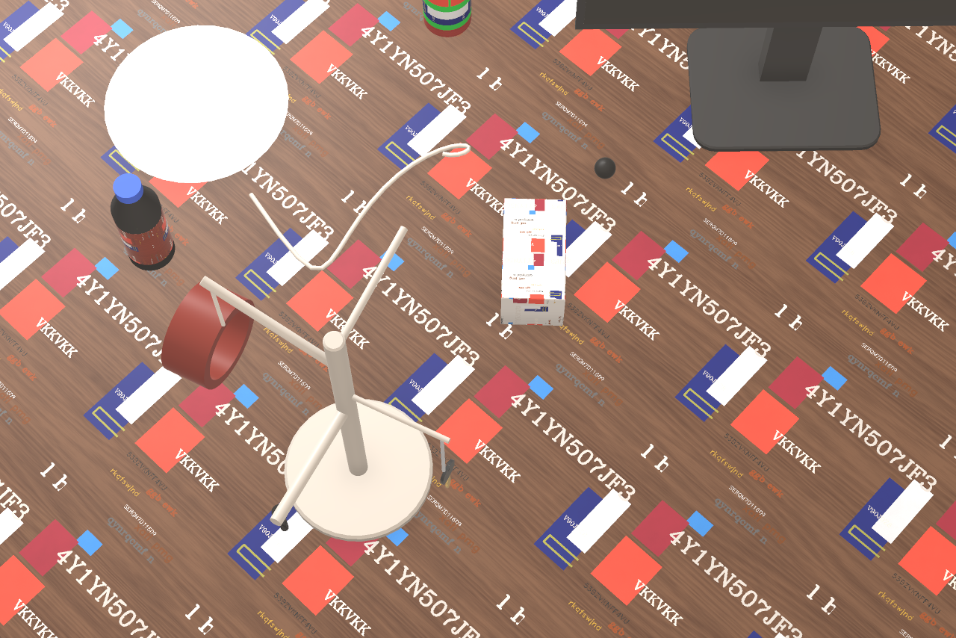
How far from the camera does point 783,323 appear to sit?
1.960 m

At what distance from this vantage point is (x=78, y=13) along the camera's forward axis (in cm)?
213.6

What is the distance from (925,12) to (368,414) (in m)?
0.757

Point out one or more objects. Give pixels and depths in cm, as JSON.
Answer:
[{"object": "monitor", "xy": [776, 65], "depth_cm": 204.9}, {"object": "bottle", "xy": [141, 223], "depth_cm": 189.3}]

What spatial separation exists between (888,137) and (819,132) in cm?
8.3

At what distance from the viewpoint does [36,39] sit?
83.46 inches

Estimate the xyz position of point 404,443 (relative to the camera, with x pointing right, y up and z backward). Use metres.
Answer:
(-0.079, -0.134, -1.887)

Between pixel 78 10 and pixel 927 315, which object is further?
pixel 78 10

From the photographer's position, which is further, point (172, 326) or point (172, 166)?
point (172, 166)

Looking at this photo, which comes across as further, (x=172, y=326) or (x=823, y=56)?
(x=823, y=56)

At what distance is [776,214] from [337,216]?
0.506 meters

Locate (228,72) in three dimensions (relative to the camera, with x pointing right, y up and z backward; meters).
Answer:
(-0.298, 0.294, -2.095)

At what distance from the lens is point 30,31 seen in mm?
2125

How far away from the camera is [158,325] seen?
1962 millimetres

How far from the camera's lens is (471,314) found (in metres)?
1.966

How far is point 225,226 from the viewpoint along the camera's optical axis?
2.013 m

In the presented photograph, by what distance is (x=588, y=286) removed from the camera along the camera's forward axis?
77.95 inches

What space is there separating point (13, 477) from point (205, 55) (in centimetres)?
55.9
